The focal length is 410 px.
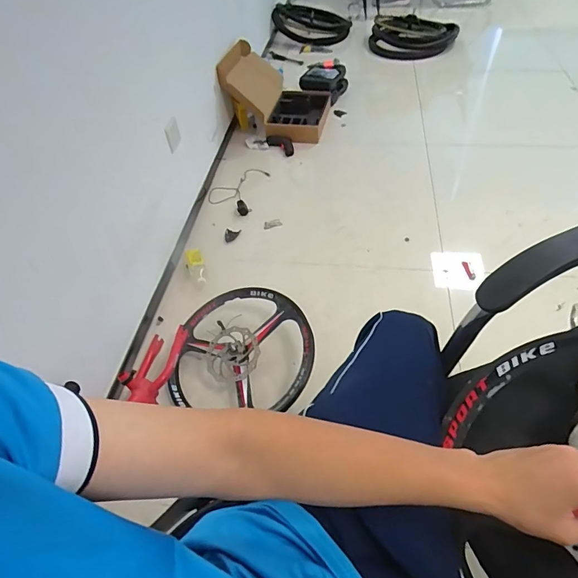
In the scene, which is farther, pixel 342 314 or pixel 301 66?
pixel 301 66

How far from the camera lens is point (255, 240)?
1531 millimetres

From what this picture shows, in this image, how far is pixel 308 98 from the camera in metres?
2.104

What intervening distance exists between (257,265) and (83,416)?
3.923 feet

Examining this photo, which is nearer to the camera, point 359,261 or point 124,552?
point 124,552

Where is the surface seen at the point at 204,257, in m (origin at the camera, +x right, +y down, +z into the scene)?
(-0.304, -0.112, 1.466)

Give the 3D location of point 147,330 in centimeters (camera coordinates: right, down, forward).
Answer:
(-43.0, 12.7, 124.3)

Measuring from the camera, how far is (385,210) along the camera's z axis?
1.627m

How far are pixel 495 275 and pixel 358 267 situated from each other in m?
0.929

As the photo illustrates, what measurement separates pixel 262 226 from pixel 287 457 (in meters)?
1.293

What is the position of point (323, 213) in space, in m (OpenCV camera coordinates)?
(0.135, -0.299, 1.630)

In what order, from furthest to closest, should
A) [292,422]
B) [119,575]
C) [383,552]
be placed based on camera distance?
[383,552] > [292,422] > [119,575]

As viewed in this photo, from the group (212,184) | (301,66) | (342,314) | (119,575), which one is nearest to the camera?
(119,575)

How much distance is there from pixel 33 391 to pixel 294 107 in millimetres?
2062

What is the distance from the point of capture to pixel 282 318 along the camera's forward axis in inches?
44.93

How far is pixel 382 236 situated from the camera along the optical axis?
152.0cm

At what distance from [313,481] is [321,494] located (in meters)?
0.017

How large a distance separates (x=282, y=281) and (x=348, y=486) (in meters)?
1.078

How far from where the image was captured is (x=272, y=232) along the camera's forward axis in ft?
5.094

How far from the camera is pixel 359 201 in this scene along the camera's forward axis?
166.7 centimetres

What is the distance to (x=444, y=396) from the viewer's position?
1.849 feet

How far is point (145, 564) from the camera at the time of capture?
26.9cm

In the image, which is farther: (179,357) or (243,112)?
(243,112)
